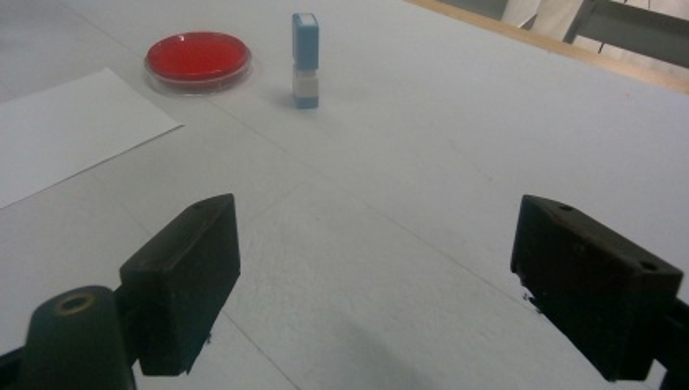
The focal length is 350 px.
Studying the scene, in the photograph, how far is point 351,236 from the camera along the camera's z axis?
0.18m

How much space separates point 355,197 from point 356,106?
94 mm

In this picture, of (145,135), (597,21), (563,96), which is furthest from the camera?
(597,21)

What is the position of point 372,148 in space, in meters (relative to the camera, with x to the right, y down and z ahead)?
(0.019, -0.030, 0.234)

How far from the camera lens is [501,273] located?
174 mm

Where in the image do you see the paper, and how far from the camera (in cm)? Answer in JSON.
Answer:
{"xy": [64, 129], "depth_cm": 22.7}

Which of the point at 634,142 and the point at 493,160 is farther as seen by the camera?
the point at 634,142

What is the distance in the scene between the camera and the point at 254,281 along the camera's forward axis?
162 mm

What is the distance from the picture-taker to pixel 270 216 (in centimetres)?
18.8

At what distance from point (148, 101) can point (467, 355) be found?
0.844ft

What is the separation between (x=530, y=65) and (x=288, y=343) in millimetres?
332

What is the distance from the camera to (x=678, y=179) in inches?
9.28

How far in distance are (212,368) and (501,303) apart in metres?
0.13

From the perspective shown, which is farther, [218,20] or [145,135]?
[218,20]

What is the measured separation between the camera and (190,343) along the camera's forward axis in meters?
0.07

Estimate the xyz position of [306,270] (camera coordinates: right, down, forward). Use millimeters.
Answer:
(-18, 36, 167)

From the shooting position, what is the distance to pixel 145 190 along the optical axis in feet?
0.64

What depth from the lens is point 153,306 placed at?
0.06 m
